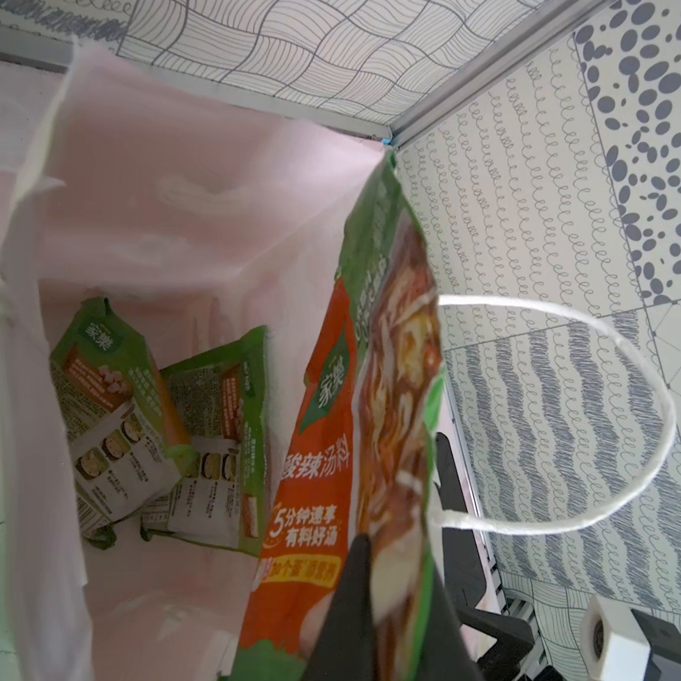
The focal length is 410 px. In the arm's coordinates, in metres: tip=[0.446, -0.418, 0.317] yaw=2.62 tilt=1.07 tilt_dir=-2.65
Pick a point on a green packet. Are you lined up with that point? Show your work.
Green packet: at (215, 509)
Spot straight below the gripper: (113, 516)
Offset right in the image ≈ 0.051 m
Offset up in the image ≈ 0.004 m
Image right, in the arm's axes = (cos(yaw), sin(yaw)) = (cos(2.62), sin(2.62)) = (-0.867, 0.498)
Image up, in the arm's axes = (-sin(yaw), cos(yaw)) = (-0.498, -0.867)
Move = offset right × image right + offset up × image up = 0.051 × (-0.867, 0.498) + 0.004 × (-0.498, -0.867) = (-0.046, 0.022) m
Target = tip + move = (0.446, -0.418) + (-0.046, 0.022) = (0.400, -0.396) m
Distance to move = √((-0.046)² + 0.022²) = 0.051 m
Lined up (within 0.02 m)? 0.051 ≥ 0.02, so no
